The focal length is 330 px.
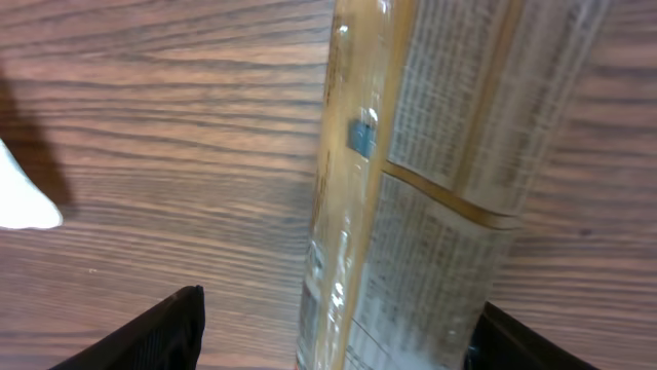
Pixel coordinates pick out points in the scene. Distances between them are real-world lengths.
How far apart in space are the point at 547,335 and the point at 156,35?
0.208 m

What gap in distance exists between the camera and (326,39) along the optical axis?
121mm

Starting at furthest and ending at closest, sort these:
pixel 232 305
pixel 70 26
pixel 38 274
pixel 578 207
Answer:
pixel 38 274 > pixel 232 305 > pixel 70 26 > pixel 578 207

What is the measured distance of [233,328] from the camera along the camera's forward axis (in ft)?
0.608

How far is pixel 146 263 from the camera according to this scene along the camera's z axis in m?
0.183

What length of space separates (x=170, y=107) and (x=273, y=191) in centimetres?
5.8

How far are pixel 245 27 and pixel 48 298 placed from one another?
22.1cm

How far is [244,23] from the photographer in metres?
0.126

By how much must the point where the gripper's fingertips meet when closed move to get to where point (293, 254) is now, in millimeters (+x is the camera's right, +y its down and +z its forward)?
(-15, -1, 63)

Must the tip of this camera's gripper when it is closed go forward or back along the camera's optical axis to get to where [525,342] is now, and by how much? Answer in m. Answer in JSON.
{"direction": "back", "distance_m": 0.032}

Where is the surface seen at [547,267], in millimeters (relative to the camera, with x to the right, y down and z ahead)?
(88, 34, 132)

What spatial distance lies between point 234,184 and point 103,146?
71 mm

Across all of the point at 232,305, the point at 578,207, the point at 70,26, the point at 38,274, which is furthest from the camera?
the point at 38,274

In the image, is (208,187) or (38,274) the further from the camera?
(38,274)

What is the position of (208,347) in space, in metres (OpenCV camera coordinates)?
(-0.069, 0.097, 0.196)

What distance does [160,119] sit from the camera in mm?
149

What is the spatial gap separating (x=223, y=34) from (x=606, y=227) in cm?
16.1

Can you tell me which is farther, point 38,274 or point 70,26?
point 38,274

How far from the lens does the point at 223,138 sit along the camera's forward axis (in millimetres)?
145

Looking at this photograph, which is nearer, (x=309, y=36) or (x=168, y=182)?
(x=309, y=36)

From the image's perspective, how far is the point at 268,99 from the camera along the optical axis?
0.440 feet

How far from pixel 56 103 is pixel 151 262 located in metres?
0.092

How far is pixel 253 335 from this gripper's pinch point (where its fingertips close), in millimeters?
109

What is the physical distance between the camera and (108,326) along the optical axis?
0.694 feet

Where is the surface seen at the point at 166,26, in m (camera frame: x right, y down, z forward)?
(-0.064, -0.063, 0.133)

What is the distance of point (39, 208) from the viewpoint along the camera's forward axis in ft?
0.552

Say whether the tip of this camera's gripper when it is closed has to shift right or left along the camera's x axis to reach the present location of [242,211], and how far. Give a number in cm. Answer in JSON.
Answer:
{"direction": "left", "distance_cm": 3.9}
